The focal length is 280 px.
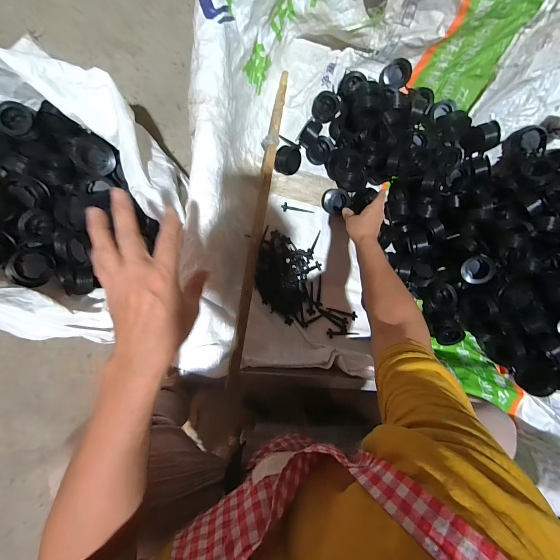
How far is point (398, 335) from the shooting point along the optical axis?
36.4cm

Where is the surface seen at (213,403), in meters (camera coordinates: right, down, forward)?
(-0.181, 0.335, 0.750)

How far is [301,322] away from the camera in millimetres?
628

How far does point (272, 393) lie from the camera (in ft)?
2.557

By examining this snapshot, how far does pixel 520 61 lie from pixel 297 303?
0.686 m

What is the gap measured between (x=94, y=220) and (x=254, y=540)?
0.310m

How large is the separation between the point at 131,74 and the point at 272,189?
1.443 ft

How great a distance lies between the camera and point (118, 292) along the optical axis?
0.829 feet

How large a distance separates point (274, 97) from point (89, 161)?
0.411 m

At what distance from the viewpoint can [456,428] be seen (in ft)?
0.756

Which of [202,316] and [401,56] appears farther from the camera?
[401,56]

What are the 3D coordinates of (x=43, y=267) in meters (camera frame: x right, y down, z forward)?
(-0.426, -0.022, 0.497)

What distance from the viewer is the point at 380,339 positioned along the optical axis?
0.388 m

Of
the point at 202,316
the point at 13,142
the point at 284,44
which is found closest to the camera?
the point at 202,316

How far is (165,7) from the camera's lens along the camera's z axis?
659 millimetres

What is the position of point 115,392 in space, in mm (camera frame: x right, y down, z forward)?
(-140, 96, 235)

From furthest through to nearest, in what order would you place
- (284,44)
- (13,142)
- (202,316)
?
(284,44)
(13,142)
(202,316)

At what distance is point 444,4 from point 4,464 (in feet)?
4.667

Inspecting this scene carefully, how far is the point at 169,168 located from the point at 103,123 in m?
0.137

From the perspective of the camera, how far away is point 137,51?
0.660 m

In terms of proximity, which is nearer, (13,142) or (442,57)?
(13,142)

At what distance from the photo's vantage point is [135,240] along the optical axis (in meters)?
0.255

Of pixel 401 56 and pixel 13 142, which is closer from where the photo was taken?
pixel 13 142
